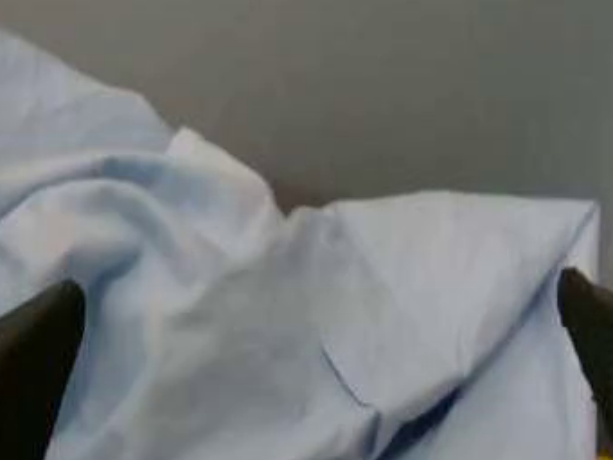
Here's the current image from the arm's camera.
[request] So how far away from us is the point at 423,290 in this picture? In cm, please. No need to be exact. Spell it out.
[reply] Thirty-six centimetres
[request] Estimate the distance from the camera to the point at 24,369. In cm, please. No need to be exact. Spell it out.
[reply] Nine centimetres
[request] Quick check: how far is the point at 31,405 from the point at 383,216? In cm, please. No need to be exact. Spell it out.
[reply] Thirty-one centimetres
